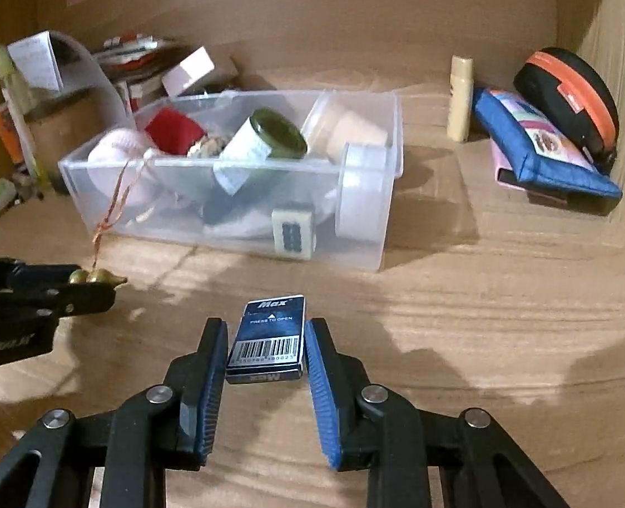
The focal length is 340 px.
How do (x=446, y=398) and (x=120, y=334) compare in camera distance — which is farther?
(x=120, y=334)

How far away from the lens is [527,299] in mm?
190

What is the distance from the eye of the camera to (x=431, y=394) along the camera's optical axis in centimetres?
15.1

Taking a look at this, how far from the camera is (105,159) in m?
0.207

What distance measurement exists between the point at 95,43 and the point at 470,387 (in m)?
0.604

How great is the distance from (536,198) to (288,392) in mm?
282

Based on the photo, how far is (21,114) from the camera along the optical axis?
28.9 centimetres

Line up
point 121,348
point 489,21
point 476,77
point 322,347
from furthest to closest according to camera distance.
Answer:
point 476,77
point 489,21
point 121,348
point 322,347

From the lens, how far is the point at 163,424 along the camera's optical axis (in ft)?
0.215

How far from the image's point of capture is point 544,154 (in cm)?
23.1

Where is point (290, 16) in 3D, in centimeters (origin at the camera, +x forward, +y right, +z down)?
(34.8, -1.7, -28.8)

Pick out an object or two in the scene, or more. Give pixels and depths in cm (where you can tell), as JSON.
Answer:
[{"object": "cream stick", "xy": [460, 98], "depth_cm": 33.4}, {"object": "small blue Max staple box", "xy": [268, 343], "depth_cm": 12.1}, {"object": "blue pouch", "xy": [540, 142], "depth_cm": 23.6}, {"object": "black-orange case", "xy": [568, 98]}, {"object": "clear plastic bin", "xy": [385, 209]}]

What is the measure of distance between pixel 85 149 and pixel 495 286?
33.0 centimetres

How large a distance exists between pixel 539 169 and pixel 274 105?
247 mm

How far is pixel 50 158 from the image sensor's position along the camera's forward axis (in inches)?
11.64

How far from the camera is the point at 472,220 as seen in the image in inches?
10.05

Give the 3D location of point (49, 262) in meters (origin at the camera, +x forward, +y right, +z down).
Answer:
(0.238, -0.229, 0.009)

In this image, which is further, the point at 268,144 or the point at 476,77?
the point at 476,77
